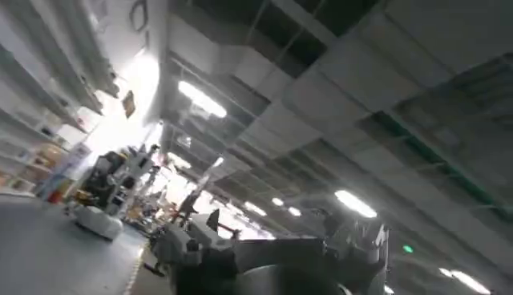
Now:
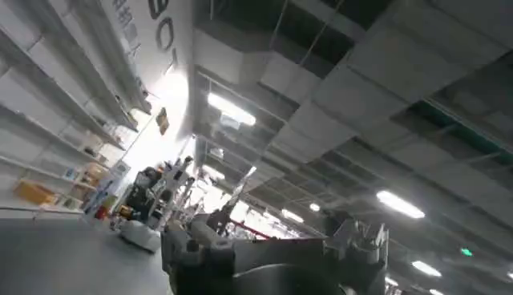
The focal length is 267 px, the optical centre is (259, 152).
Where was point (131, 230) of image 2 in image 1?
[89, 216]
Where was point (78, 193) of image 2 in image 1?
[30, 175]
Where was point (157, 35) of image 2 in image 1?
[130, 16]
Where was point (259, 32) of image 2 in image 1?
[236, 26]
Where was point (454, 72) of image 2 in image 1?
[411, 89]
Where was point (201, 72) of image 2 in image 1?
[174, 58]
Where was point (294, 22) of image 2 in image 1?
[272, 20]
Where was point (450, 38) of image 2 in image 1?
[409, 58]
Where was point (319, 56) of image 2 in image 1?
[293, 57]
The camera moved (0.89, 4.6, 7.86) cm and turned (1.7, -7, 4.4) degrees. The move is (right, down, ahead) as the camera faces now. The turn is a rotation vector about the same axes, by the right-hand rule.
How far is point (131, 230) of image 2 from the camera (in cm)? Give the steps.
Same point in image 1: (89, 216)
Lens distortion: small
Without the rotation = (89, 216) rotated by (-1.7, 7, -4.4) degrees = (136, 231)
Shift in x = 136 - 131 = 5 px, too small to triangulate
Depth by eye ~ 382.5 cm
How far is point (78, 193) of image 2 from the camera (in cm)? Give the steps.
Same point in image 1: (30, 175)
Lens distortion: small
Without the rotation = (30, 175) rotated by (-1.7, 7, -4.4) degrees = (83, 195)
Shift in x = 83 - 78 = 5 px, too small to triangulate
Depth by eye ~ 357.0 cm
